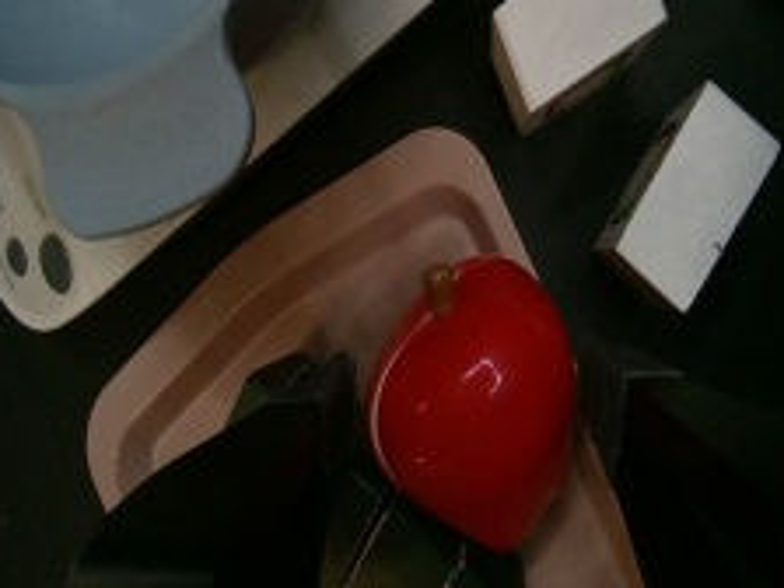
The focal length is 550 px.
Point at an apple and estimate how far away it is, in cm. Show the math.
Location: (474, 393)
Edges: (393, 342), (565, 442)
Apparent size = √((565 - 393)² + (442 - 342)²) = 199 px
Real size ≈ 4.4 cm
Distance = focal length × real size / apparent size = 550 × 4.4 / 199 = 12.2 cm
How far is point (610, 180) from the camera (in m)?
0.16
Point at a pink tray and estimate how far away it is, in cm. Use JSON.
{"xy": [239, 351], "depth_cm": 17.8}
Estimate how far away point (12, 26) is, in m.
0.11
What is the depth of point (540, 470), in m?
0.13
